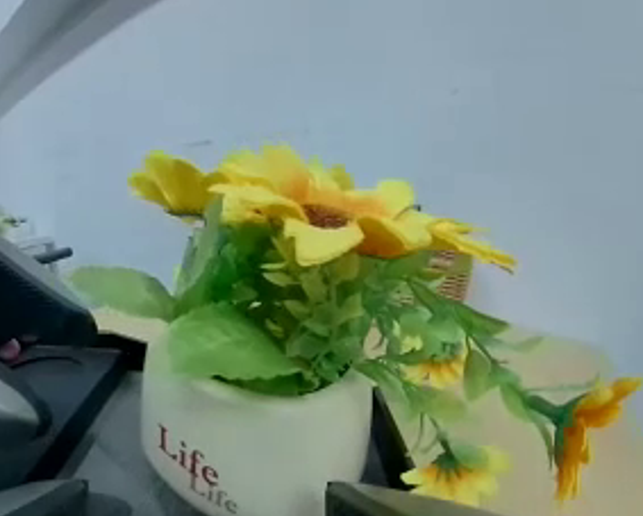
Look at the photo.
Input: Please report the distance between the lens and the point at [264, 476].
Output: 0.115 metres from the camera.
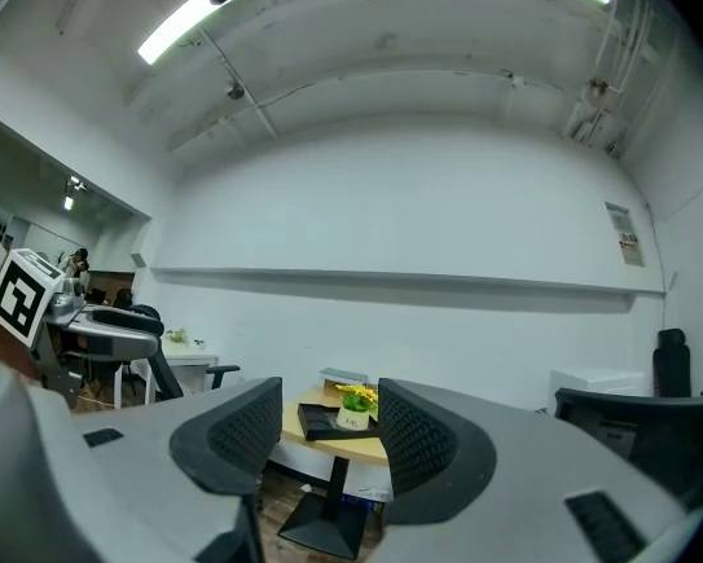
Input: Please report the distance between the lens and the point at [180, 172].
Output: 2.013 metres from the camera.
